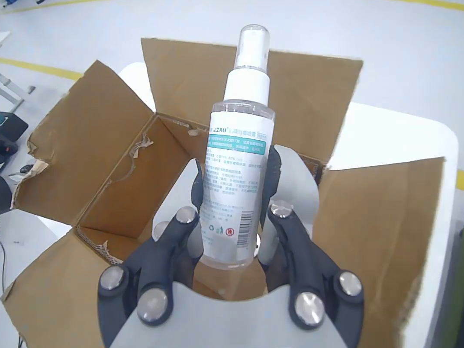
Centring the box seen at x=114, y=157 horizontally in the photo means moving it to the right.
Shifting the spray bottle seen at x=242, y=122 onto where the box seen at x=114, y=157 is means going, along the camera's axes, 20.4 cm to the left, 1.2 cm down and 22.4 cm forward.
